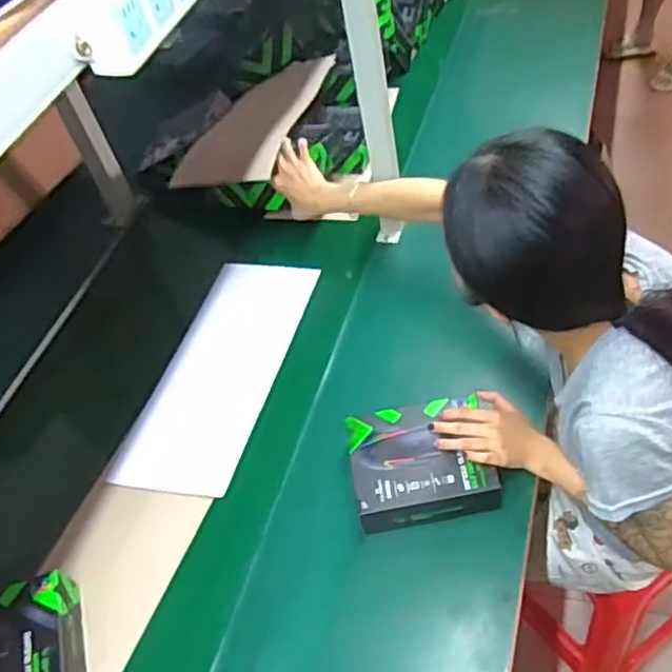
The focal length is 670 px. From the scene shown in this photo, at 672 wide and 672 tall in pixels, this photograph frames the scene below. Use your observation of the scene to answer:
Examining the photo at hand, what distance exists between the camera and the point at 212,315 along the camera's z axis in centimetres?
117.4

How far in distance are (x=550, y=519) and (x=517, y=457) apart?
212 millimetres

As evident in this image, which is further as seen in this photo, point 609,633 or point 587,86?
point 587,86

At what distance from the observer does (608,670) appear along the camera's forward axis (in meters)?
1.128

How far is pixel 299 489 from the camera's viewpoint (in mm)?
916

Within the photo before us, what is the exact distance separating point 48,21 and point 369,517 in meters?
0.562

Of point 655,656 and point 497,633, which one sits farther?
point 655,656

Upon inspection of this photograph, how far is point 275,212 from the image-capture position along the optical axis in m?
1.266

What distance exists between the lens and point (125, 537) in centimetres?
90.1

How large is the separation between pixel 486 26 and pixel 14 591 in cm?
158.1

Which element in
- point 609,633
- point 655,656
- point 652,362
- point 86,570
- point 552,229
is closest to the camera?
point 552,229

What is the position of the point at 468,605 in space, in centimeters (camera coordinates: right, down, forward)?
(16.1, 32.9, 75.7)

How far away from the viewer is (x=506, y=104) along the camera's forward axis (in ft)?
4.942

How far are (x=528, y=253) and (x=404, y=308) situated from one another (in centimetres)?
52.5

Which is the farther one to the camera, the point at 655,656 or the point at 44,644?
the point at 655,656

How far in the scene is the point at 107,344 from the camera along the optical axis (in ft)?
4.716

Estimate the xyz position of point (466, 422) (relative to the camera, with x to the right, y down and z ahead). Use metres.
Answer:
(0.171, 0.115, 0.848)

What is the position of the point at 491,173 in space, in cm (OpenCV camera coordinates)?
(14.5, -14.3, 62.9)

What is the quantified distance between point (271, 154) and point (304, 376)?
38.9 centimetres

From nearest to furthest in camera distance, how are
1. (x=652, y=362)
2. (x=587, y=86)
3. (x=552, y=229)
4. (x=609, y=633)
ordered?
(x=552, y=229) → (x=652, y=362) → (x=609, y=633) → (x=587, y=86)

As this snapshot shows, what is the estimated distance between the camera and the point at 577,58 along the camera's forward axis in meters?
1.547

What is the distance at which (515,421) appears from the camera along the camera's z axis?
83.4cm

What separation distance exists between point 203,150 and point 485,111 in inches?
24.44
